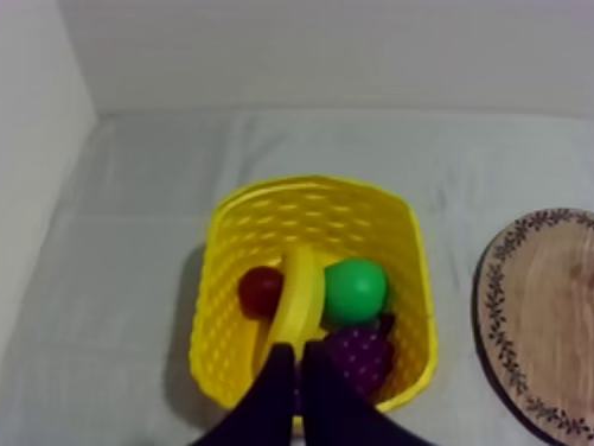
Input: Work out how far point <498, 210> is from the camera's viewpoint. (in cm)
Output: 54.8cm
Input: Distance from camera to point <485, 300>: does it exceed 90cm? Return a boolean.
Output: False
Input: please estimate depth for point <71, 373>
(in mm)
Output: 421mm
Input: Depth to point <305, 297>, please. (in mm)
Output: 405mm
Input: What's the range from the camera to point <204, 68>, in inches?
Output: 25.4in
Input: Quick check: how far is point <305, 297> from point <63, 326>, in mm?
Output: 278mm
